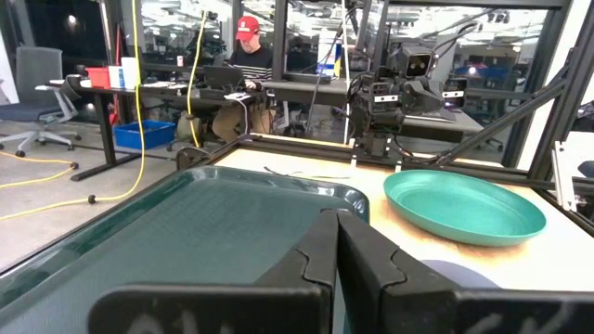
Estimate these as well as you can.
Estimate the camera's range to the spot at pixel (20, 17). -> 3.47 m
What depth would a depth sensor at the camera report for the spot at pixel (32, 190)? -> 2.22 m
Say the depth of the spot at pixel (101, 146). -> 3.24 m
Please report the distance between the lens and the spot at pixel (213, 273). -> 0.35 m
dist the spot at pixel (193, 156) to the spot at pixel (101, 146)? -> 3.23 m
